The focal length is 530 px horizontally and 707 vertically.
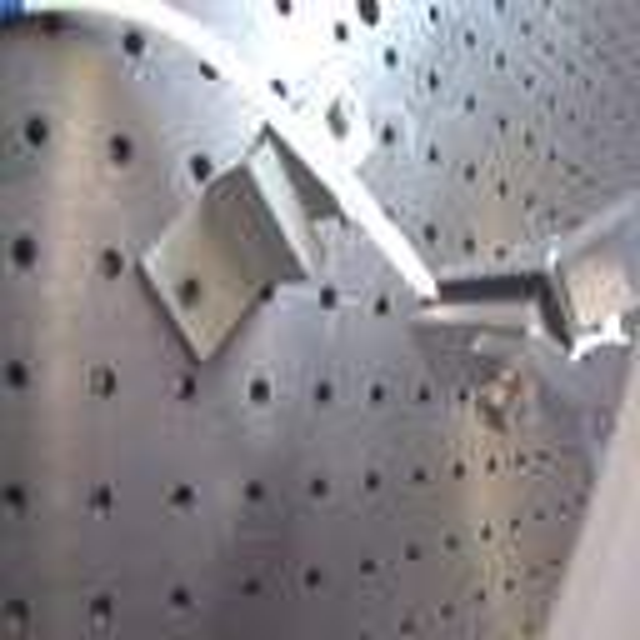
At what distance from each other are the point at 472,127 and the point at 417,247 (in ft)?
0.183

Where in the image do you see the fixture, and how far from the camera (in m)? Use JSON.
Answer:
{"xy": [237, 237], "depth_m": 0.149}

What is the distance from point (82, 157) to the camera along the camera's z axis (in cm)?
12.7

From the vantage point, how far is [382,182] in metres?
0.188

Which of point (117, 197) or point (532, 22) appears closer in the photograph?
point (117, 197)

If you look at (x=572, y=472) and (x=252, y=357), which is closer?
(x=252, y=357)

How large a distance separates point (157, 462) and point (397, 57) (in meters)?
0.141

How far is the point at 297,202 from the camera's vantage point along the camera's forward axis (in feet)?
0.441

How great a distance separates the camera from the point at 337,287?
0.580 ft

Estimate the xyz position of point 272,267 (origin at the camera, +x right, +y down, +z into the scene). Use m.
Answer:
(-0.014, -0.012, 0.145)

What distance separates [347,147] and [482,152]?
0.080 m

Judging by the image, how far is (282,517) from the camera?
0.165m

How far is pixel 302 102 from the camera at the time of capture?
138mm

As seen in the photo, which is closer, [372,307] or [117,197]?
[117,197]

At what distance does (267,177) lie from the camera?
0.422ft

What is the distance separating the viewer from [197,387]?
148 mm

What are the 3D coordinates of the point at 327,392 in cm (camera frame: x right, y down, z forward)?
(0.1, 1.7, 17.8)

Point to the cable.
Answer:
(252, 87)

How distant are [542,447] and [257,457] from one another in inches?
6.56
